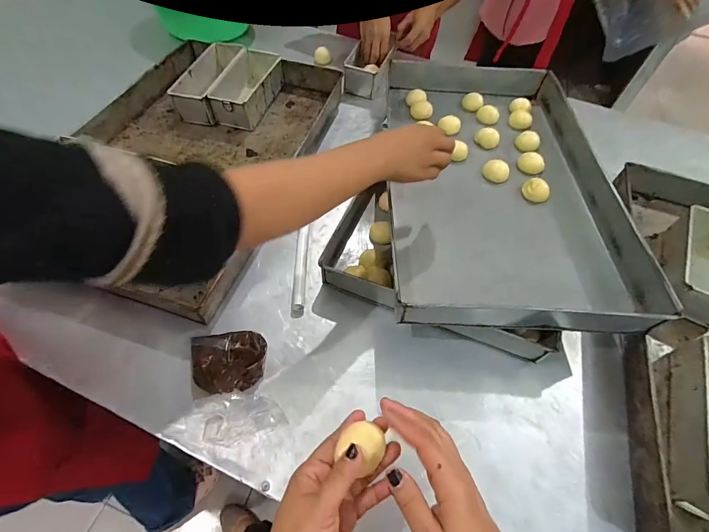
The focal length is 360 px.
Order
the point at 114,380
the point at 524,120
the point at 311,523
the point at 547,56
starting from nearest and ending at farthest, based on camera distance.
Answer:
the point at 311,523
the point at 114,380
the point at 524,120
the point at 547,56

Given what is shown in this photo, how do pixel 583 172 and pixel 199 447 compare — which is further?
pixel 583 172

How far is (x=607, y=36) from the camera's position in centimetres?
177.2

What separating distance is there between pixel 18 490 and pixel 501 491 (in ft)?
2.214

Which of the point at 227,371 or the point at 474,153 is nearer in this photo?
the point at 227,371

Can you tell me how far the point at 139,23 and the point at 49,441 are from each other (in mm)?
1045

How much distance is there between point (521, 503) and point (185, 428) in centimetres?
43.1

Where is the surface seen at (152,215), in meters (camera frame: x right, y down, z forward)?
(-0.152, -0.038, 0.268)

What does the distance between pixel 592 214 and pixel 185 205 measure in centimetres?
70.0

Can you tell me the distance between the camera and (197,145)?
77.8 cm

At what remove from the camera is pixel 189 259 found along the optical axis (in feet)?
1.966

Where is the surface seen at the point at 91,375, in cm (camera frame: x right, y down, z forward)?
(-36.6, 15.2, 49.7)

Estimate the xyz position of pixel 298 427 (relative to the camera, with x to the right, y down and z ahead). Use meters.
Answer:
(-0.072, 0.210, 0.465)

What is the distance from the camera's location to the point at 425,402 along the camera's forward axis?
1.659 ft

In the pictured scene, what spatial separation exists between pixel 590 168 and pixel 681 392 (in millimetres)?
385

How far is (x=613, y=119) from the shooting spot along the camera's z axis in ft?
3.179

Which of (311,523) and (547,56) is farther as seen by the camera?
(547,56)

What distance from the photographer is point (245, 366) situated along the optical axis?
0.462m

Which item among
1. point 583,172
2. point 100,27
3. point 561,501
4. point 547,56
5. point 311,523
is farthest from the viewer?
point 547,56

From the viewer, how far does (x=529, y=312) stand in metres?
0.484

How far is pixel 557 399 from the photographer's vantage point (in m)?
0.511

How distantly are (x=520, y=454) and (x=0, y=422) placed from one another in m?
0.694

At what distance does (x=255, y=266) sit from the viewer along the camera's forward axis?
617 millimetres
